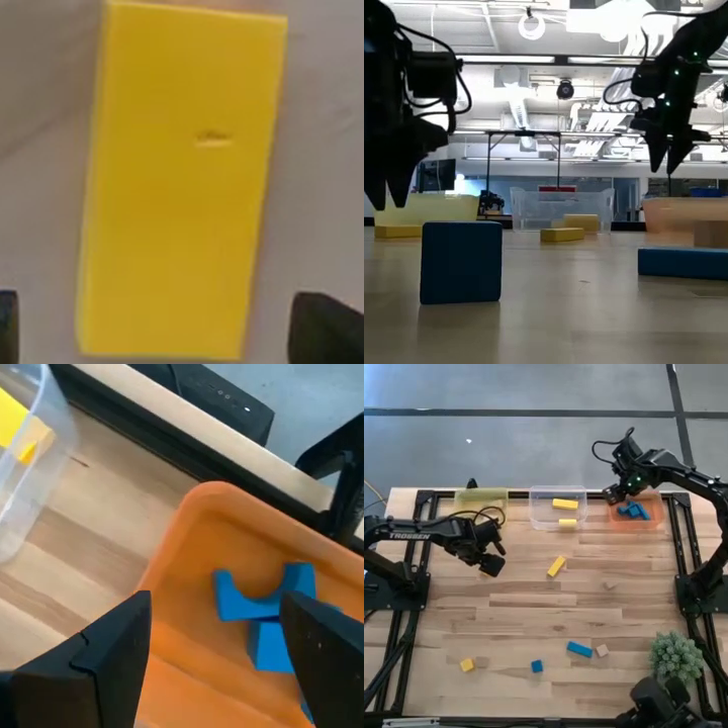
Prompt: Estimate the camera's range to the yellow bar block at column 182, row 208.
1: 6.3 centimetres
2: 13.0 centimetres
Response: 2

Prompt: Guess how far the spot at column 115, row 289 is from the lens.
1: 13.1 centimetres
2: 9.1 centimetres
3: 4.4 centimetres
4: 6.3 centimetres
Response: 1

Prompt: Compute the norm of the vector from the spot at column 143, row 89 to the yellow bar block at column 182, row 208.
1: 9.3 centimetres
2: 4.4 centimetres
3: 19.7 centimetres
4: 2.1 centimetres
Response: 4

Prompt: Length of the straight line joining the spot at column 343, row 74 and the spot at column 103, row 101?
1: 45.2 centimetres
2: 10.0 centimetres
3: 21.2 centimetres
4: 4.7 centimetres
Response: 4

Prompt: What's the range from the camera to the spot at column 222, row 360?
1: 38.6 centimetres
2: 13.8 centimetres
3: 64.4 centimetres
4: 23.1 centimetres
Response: 2

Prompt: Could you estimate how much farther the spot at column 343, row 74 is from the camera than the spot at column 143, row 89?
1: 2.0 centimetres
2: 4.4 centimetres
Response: 1

